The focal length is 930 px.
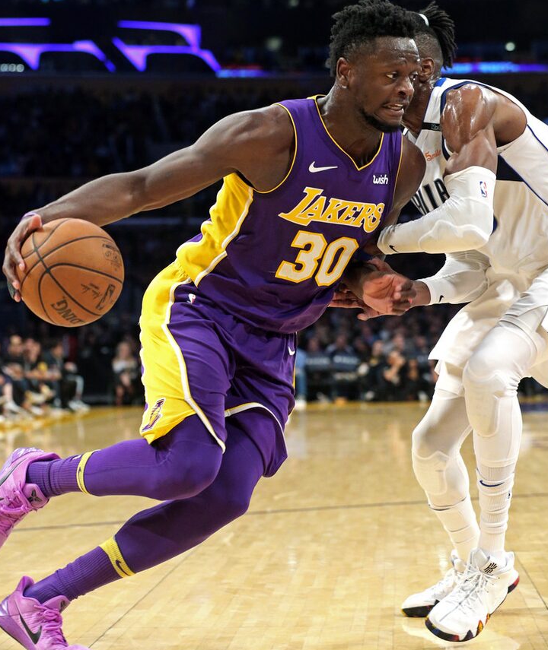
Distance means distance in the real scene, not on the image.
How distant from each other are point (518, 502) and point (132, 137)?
18010mm

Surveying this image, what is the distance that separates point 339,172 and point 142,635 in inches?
67.5

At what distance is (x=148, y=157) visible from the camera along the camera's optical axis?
22.1m

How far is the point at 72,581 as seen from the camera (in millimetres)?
2936

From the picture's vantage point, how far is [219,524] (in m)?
2.88

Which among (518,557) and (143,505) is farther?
(143,505)

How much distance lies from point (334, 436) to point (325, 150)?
25.5ft

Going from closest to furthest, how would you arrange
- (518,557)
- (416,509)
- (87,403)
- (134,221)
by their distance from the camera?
(518,557) → (416,509) → (87,403) → (134,221)

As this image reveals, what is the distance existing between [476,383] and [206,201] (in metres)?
18.6

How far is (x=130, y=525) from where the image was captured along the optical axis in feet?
9.56

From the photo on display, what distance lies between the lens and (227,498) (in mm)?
2856

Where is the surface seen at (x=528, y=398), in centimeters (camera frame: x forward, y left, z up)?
(1654, -454, -132)

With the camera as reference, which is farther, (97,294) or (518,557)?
(518,557)

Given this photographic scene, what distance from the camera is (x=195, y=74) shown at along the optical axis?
24561mm

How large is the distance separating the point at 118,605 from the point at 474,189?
81.6 inches

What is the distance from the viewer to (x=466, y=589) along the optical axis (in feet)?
10.4

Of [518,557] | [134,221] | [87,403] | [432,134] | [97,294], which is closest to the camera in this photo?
[97,294]

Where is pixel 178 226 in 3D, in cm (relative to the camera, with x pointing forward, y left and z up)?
(2127, 219, 225)

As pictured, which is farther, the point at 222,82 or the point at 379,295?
the point at 222,82

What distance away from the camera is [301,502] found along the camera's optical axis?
609 centimetres

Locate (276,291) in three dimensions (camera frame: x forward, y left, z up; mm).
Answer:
(3051, -9, 110)

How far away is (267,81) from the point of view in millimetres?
24232

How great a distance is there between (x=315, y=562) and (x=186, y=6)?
79.4 ft
